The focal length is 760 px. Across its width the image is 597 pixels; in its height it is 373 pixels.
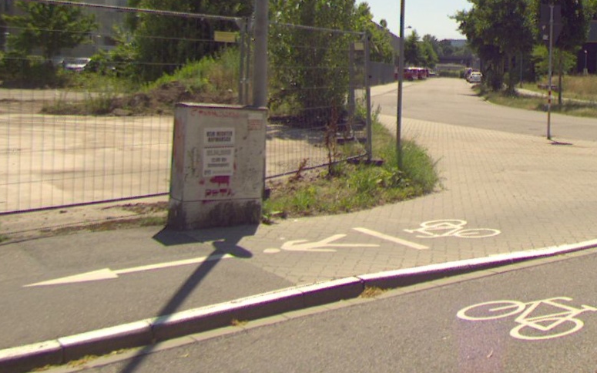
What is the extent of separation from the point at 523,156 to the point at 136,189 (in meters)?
7.21

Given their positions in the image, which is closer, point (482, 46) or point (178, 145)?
point (178, 145)

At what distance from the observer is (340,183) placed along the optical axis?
31.3 ft

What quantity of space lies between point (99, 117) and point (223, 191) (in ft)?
47.4

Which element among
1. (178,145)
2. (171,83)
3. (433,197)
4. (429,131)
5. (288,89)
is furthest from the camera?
(171,83)

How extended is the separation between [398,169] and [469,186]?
1100 millimetres

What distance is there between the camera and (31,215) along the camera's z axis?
799cm

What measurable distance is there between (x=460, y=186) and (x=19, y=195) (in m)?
5.24

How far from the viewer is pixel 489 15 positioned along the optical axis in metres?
43.2

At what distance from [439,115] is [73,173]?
16303 mm

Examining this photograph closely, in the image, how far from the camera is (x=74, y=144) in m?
14.6

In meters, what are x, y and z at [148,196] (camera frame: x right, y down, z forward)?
(-1.55, 0.08, 8.56)

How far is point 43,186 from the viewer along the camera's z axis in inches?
386

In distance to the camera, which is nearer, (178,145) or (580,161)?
(178,145)

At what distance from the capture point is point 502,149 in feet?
47.9

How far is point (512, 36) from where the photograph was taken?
4374 centimetres

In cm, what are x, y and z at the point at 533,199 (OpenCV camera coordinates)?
(283, 18, 904)

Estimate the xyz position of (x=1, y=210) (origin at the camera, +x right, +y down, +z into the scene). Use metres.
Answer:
(-2.87, 0.19, 8.25)

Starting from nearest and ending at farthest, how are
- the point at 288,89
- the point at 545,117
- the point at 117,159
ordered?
the point at 117,159 → the point at 288,89 → the point at 545,117

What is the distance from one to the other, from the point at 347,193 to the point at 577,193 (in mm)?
3102

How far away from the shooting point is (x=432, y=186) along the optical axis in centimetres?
972

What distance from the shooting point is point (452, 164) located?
12383 millimetres

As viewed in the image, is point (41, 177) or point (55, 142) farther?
point (55, 142)
